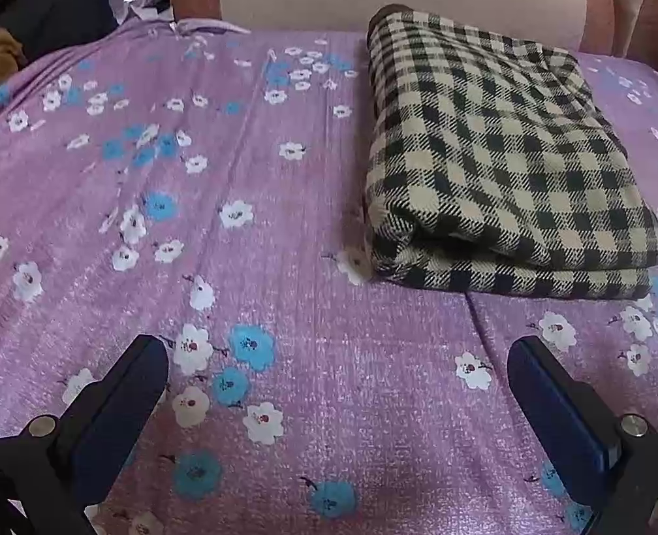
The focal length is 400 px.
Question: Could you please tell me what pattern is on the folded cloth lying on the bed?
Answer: The folded cloth has a black and beige checked pattern.

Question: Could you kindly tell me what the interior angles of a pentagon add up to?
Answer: 540 degrees

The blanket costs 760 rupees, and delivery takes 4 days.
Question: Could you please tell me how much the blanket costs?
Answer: The blanket costs 760 rupees.

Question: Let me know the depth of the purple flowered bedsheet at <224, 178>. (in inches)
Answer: 11.3 inches

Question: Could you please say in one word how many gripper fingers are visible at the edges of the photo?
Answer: Two

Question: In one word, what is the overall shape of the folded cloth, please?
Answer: Rectangular

